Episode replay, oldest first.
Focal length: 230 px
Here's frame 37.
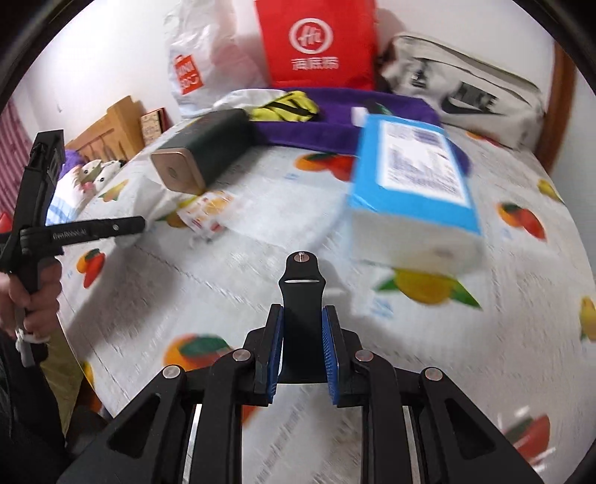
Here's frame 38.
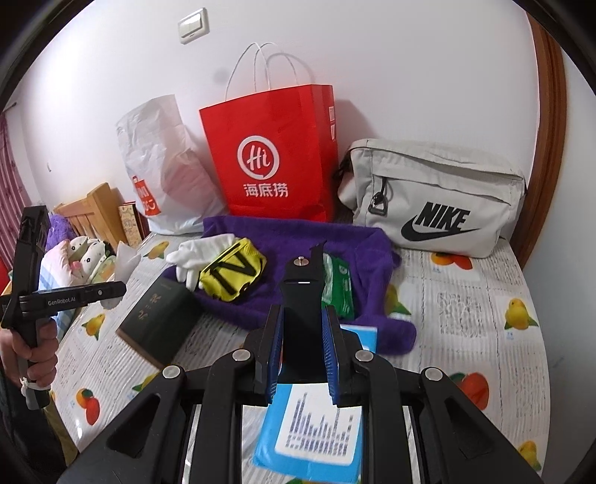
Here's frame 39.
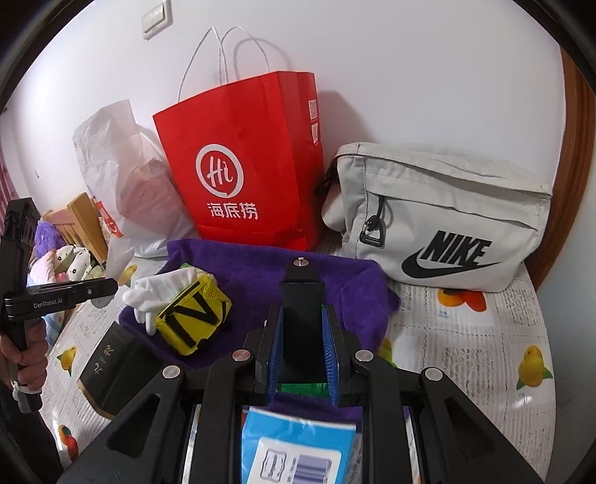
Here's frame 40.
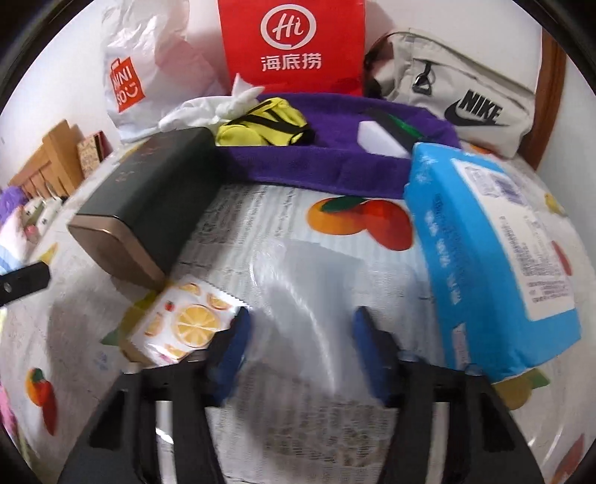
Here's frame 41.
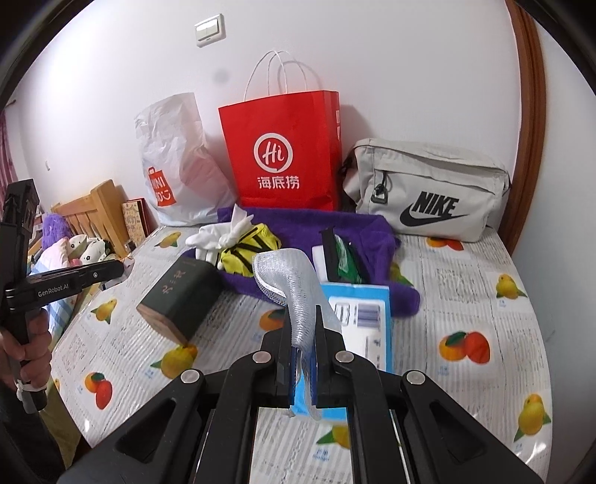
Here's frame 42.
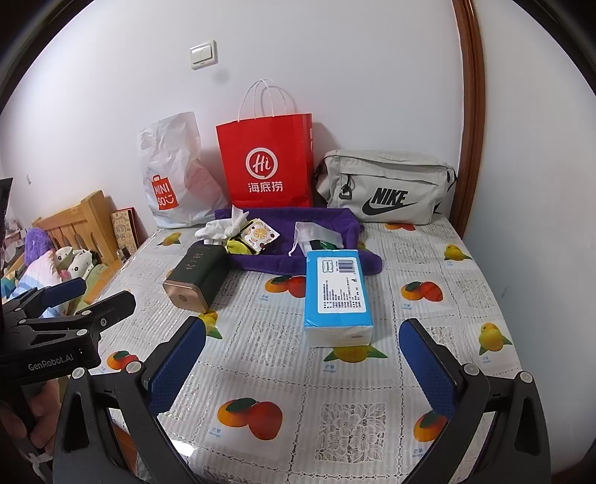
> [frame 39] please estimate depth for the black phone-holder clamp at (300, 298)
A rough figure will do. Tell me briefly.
About 11 cm.
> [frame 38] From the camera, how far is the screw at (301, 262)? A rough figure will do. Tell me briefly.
Maybe 13 cm.
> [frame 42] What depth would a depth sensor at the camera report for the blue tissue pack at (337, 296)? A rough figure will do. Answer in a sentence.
It's about 31 cm away.
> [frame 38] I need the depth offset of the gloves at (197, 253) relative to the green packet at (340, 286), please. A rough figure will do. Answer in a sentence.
The gap is 6 cm.
